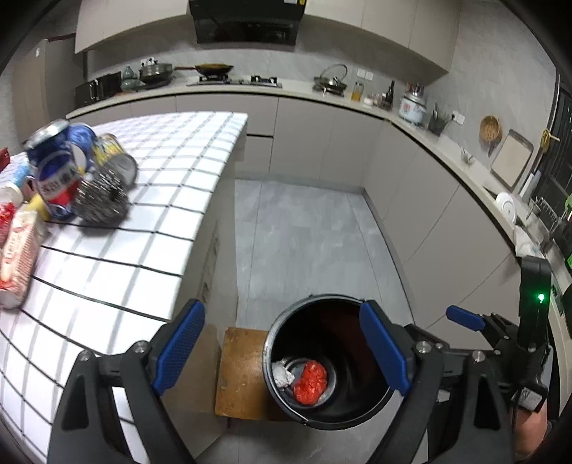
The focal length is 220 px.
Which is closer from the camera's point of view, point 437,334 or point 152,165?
point 152,165

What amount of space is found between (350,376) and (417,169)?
1.21 metres

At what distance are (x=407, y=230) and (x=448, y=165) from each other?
510mm

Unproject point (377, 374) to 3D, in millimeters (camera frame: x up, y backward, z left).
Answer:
(-269, -357, -201)

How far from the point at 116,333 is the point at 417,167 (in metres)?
1.46

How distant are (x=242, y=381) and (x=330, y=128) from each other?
5.385ft

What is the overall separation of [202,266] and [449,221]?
110.6cm

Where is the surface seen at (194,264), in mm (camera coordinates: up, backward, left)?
(-21, -203, 83)

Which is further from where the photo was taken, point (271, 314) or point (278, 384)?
point (271, 314)

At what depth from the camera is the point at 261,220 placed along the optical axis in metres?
1.50

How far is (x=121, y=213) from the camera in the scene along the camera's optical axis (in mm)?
172

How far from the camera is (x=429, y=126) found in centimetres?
141.1

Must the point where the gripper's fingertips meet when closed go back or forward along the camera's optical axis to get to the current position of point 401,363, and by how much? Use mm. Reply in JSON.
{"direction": "back", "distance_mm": 68}

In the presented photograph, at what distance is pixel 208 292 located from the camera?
15.15 inches

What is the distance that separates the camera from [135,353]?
0.06 metres

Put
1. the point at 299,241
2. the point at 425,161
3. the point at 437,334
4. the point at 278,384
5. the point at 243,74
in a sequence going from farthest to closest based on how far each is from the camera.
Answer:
the point at 243,74 → the point at 299,241 → the point at 425,161 → the point at 437,334 → the point at 278,384

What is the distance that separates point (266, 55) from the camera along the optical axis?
4.614 ft

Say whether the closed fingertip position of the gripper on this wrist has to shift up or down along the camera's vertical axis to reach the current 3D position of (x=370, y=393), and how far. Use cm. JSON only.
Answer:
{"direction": "down", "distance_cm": 26.0}

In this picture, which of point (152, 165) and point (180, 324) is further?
point (152, 165)

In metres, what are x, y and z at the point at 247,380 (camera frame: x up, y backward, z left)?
(-0.338, -0.462, 0.079)

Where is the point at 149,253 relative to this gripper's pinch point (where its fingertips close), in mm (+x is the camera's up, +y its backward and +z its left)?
(27, -30, 109)

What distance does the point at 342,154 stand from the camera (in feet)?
5.32

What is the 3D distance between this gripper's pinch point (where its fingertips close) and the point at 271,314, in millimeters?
972

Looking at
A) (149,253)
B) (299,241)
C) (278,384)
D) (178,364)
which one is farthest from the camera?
(299,241)

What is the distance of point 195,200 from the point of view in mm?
217

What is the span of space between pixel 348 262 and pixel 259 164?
1.05 meters

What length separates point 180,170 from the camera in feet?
0.83
